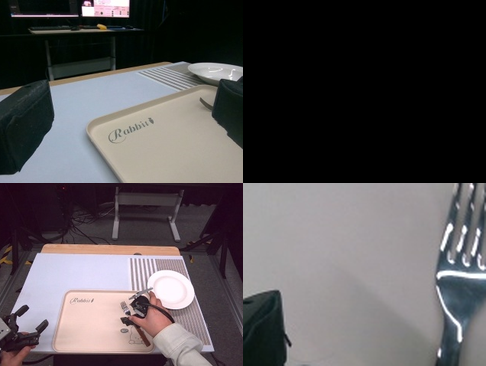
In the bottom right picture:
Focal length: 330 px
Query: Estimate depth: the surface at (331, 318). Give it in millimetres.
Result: 151 mm
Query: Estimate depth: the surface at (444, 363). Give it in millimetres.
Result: 133 mm
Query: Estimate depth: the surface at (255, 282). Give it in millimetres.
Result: 165 mm
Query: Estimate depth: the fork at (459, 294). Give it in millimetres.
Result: 139 mm
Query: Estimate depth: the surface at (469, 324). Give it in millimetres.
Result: 135 mm
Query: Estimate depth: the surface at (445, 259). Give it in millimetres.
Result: 145 mm
